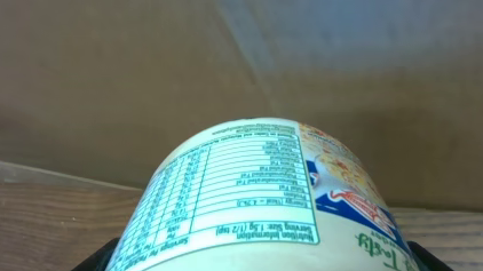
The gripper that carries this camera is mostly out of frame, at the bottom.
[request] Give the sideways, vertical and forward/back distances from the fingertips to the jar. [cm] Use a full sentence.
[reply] The move that takes the tool tip to the jar, in its own frame, is 0.2 centimetres to the left, 2.8 centimetres up and 2.6 centimetres back.
